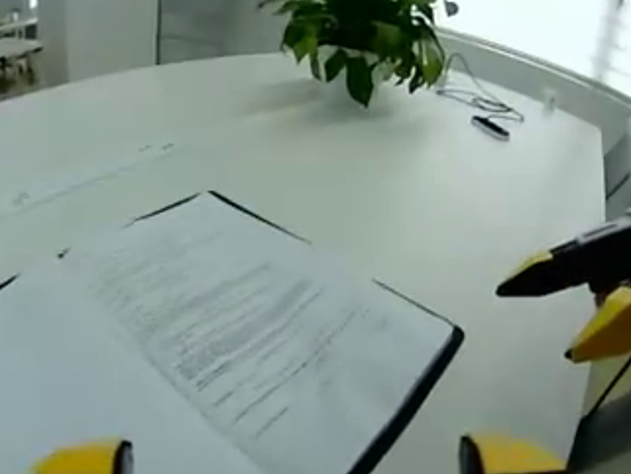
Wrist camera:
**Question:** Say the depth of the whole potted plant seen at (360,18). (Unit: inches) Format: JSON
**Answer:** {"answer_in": 29.7}

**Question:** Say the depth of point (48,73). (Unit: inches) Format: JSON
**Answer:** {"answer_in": 92.5}

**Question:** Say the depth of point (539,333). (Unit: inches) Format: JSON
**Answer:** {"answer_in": 13.5}

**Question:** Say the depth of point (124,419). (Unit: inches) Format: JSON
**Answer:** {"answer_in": 8.4}

